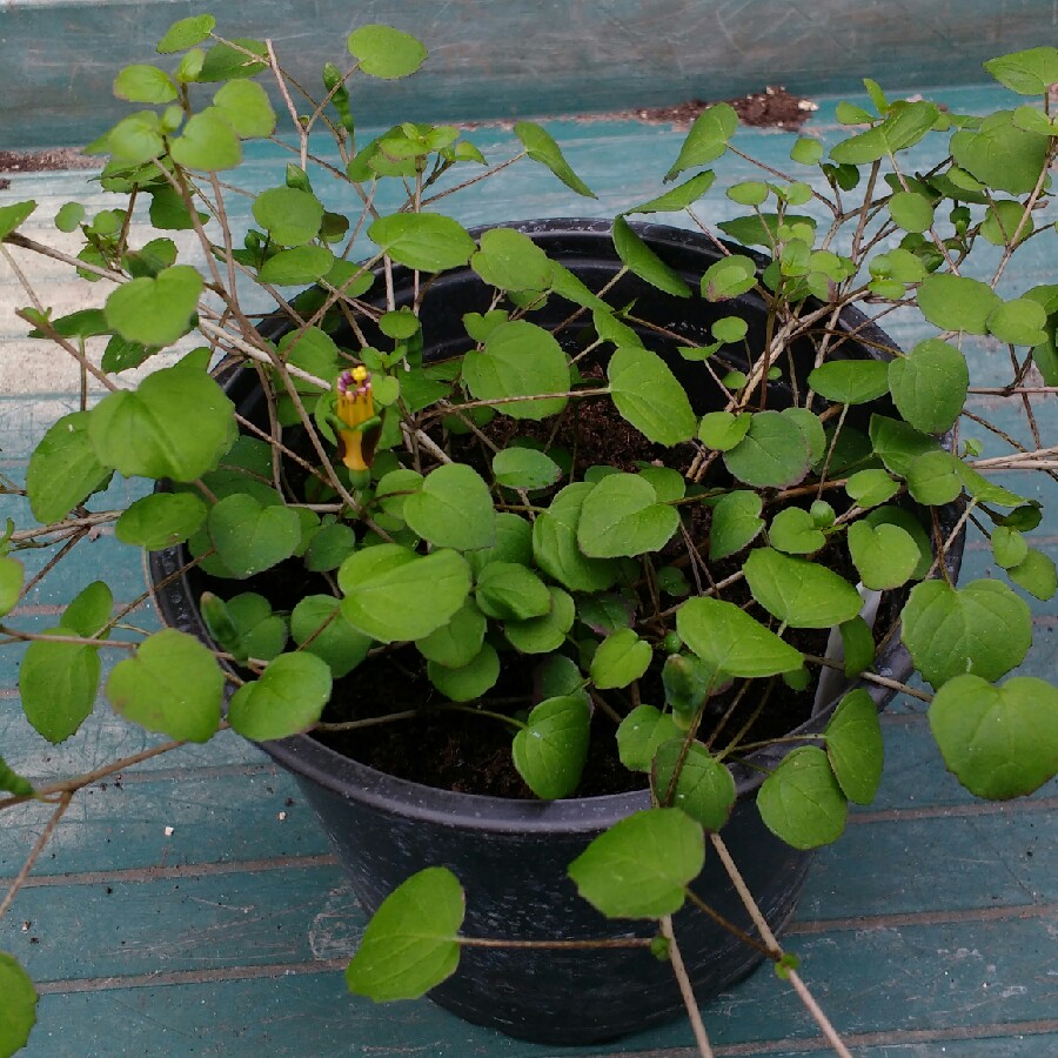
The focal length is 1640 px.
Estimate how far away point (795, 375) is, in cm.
42.5
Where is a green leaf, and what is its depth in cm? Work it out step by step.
Pixel: (163, 426)
Opposite edges: (91, 440), (232, 414)
Apparent size = sqrt((232 - 91)^2 + (440 - 414)^2) = 143 px
True size ≈ 2.6 cm
Depth = focal length * true size / apparent size = 1640 * 2.6 / 143 = 29.8 cm
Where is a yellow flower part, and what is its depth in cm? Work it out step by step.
Pixel: (356, 417)
Opposite edges: (354, 368), (359, 469)
Apparent size = sqrt((359 - 354)^2 + (469 - 368)^2) = 101 px
True size ≈ 1.8 cm
Depth = focal length * true size / apparent size = 1640 * 1.8 / 101 = 29.2 cm
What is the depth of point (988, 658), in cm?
32.1
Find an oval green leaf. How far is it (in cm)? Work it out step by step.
Pixel: (410, 939)
Opposite edges: (369, 998), (454, 875)
Apparent size = sqrt((454 - 369)^2 + (998 - 875)^2) = 150 px
True size ≈ 2.7 cm
Depth = focal length * true size / apparent size = 1640 * 2.7 / 150 = 29.5 cm
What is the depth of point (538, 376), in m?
0.350
